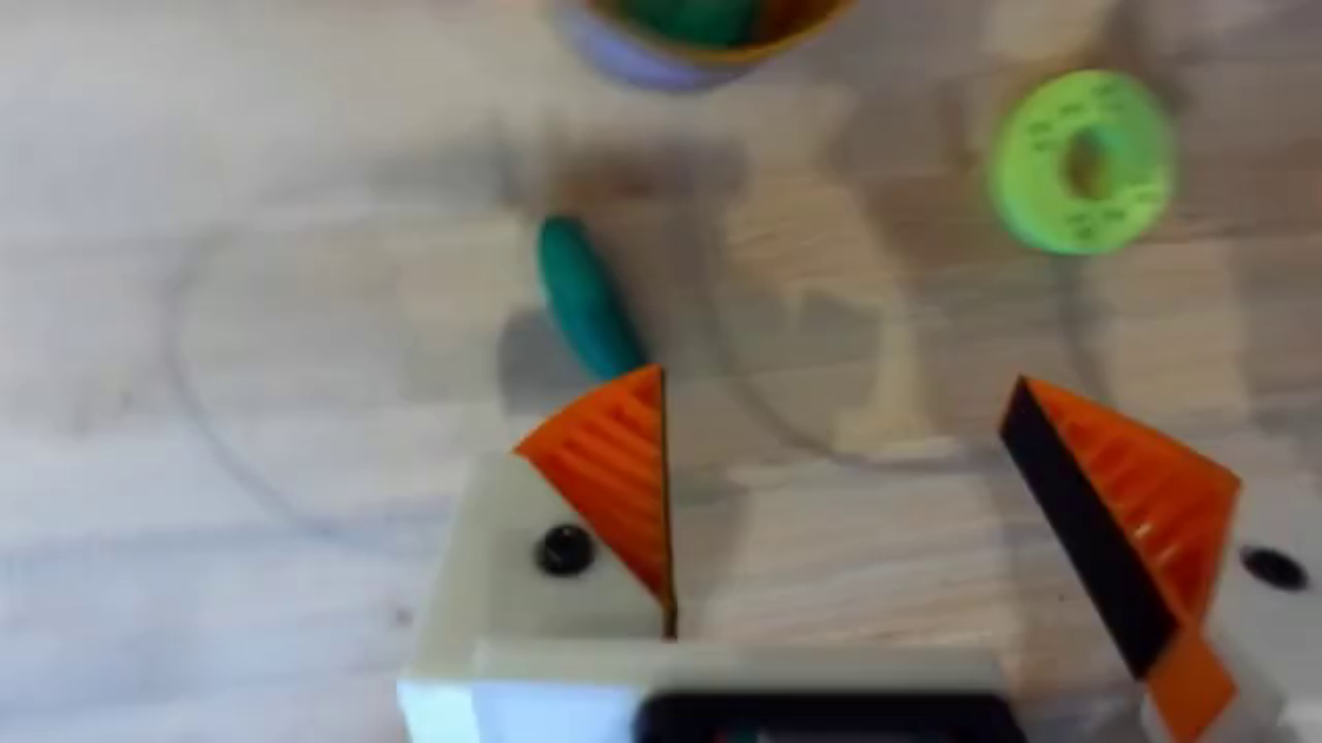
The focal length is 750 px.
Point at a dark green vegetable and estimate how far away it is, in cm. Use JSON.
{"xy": [589, 300], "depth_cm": 33.2}
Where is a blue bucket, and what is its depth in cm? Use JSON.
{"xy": [697, 56], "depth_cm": 26.0}
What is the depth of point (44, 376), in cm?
33.2
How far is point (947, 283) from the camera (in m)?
0.39
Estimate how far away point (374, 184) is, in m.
0.34
